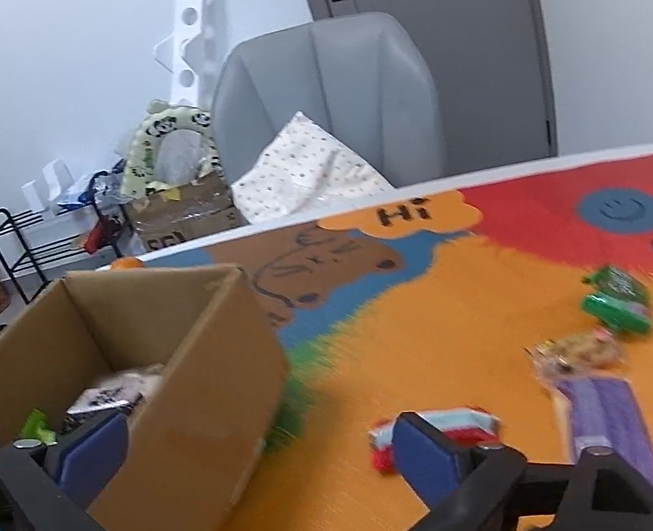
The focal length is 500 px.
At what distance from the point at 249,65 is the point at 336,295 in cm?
78.4

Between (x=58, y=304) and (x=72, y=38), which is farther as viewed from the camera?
(x=72, y=38)

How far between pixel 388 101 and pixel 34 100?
5.330 ft

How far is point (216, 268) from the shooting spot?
28.0cm

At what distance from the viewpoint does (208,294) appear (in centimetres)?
29.0

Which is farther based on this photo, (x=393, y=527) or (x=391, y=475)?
(x=391, y=475)

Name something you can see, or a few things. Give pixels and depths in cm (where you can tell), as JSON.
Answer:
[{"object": "purple packet", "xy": [607, 425], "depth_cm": 21.1}, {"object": "red-and-white packet", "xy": [439, 425]}, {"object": "green packet", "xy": [614, 301], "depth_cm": 28.7}]

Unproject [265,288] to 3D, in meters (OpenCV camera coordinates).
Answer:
(-0.055, 0.021, 0.454)

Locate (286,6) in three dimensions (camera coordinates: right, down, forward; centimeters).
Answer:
(-12.1, -96.5, 171.4)

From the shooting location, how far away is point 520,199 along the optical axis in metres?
0.484

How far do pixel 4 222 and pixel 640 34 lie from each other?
262.4 centimetres

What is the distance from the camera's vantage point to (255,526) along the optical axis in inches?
9.71

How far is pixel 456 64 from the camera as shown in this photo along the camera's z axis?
5.997 feet

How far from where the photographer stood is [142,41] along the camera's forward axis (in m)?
1.741

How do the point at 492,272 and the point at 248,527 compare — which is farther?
the point at 492,272

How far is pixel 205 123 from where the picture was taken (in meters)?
1.588

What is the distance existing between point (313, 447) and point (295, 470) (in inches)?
0.75

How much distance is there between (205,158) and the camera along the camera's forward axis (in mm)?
1700
